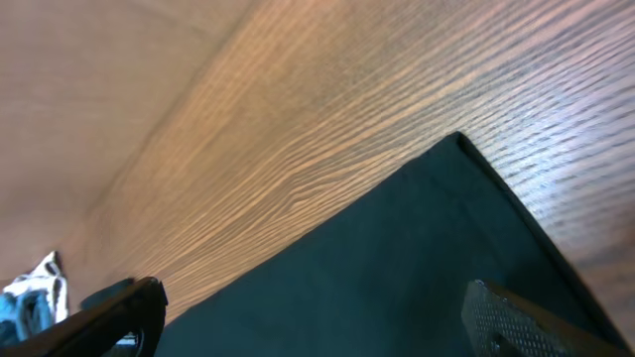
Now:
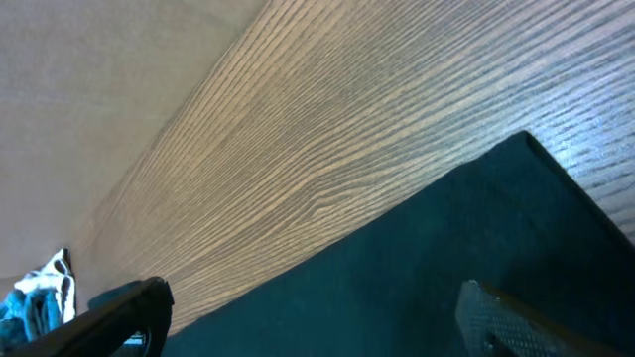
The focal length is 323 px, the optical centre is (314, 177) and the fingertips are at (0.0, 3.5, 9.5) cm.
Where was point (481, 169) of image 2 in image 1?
[425, 164]
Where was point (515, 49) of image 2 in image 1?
[451, 63]
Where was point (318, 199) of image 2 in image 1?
[295, 194]
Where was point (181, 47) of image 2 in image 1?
[166, 57]
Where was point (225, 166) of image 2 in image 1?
[211, 166]
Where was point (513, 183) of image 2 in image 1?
[449, 175]
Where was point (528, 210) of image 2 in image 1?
[462, 196]
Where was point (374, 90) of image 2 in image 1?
[340, 97]
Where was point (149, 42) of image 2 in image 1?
[136, 53]
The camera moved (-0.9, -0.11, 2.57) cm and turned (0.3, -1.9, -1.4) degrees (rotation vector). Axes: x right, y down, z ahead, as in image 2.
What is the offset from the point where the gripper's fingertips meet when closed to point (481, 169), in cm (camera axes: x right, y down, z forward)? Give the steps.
In image 1: (425, 164)
Lens distortion: small
Without the rotation = (425, 164) rotated by (-0.3, 1.9, 1.4) degrees = (437, 168)
Parallax in x = 437 - 481 = -44 px
Pixels from centre = 437 - 314 = 123 px
Depth = (focal length * move right - pixels from centre * move ahead) / parallax = (323 * (-0.9) - 123 * 2.57) / (-44) = (-290.7 - 316.11) / (-44) = -606.81 / (-44) = 13.8 cm
Right of the camera = (x - centre x) * depth / focal length = (481 - 314) * 13.8 / 323 = 7.1 cm
Down from the camera = (y - centre y) * depth / focal length = (169 - 177) * 13.8 / 323 = -0.3 cm
Offset = (right, down, depth) - fingertips = (7.1, -0.3, 13.8) - (0.0, 3.5, 9.5) = (7.1, -3.8, 4.3) cm
Would closing now pinch that exact spot? no
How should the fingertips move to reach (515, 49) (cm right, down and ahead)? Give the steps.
In image 1: (451, 63)
Lens distortion: small
Without the rotation = (451, 63) rotated by (-0.3, 1.9, 1.4) degrees = (466, 67)
Parallax in x = 466 - 515 = -49 px
Pixels from centre = 466 - 314 = 152 px
Depth = (focal length * move right - pixels from centre * move ahead) / parallax = (323 * (-0.9) - 152 * 2.57) / (-49) = (-290.7 - 390.64) / (-49) = -681.34 / (-49) = 13.9 cm
Right of the camera ≈ 8.8 cm
Down from the camera ≈ -5.6 cm
Offset = (right, down, depth) - fingertips = (8.8, -5.6, 13.9) - (0.0, 3.5, 9.5) = (8.8, -9.1, 4.4) cm
Would closing now pinch that exact spot? no
